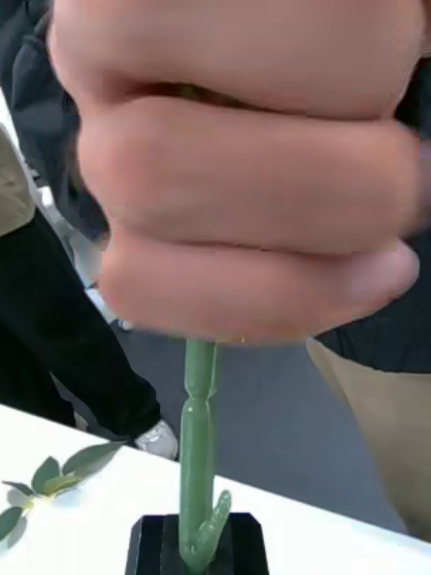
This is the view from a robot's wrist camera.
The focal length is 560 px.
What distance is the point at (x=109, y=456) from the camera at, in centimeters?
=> 61.7 cm
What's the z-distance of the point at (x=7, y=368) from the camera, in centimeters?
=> 151.1 cm
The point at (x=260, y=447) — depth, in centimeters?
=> 156.3 cm
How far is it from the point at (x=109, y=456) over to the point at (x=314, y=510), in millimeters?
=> 242 mm
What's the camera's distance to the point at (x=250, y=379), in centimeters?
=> 182.5 cm
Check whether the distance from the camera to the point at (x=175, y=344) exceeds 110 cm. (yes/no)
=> yes
